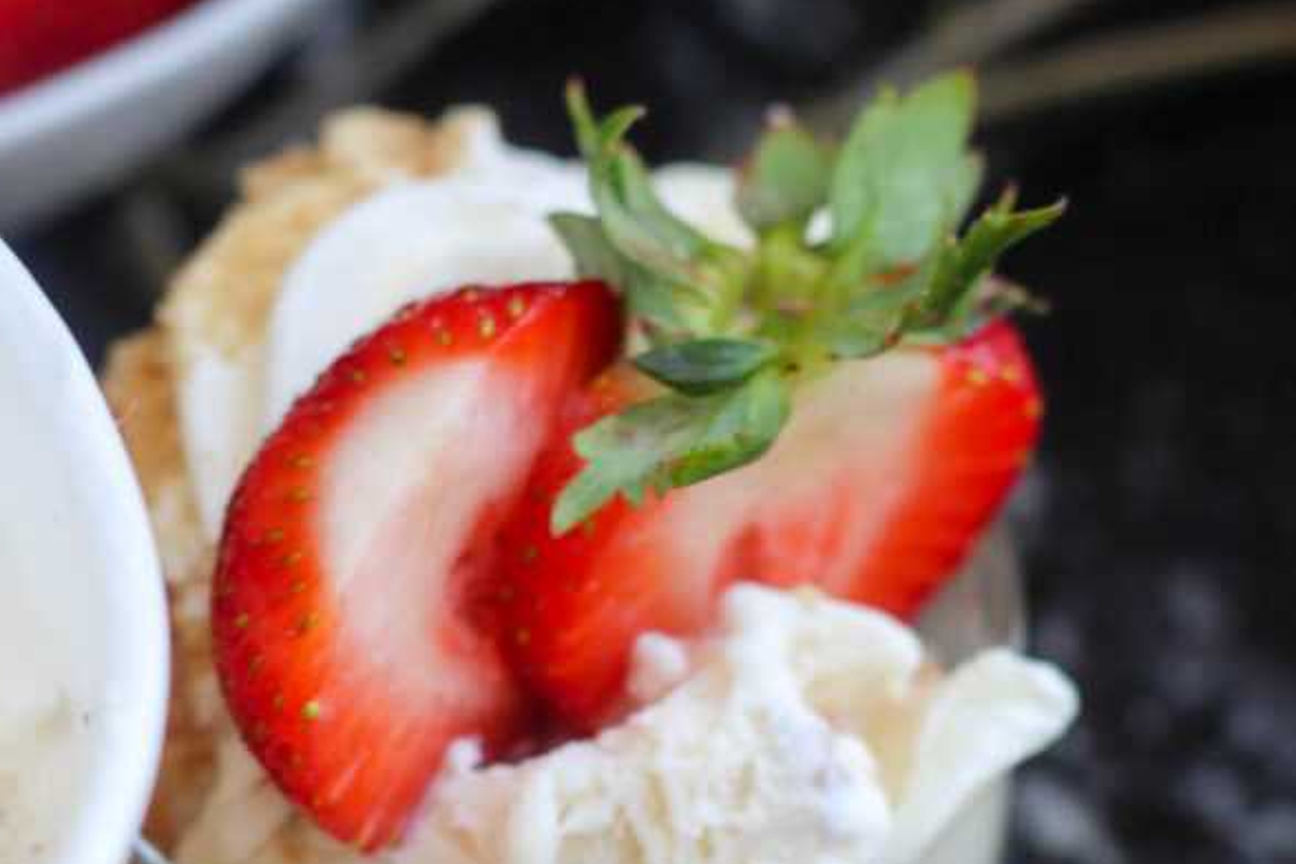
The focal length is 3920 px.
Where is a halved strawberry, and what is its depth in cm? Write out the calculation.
Location: (392, 546)
Opposite edges: (297, 801), (498, 290)
Span in pixels = √((498 − 297)² + (801 − 290)²) = 549 px
True span ≈ 4.1 cm
Distance = focal length × true span / span in pixels = 3920 × 4.1 / 549 = 29.3 cm
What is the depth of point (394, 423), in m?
0.294
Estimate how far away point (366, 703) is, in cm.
29.6
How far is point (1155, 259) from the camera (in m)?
0.437
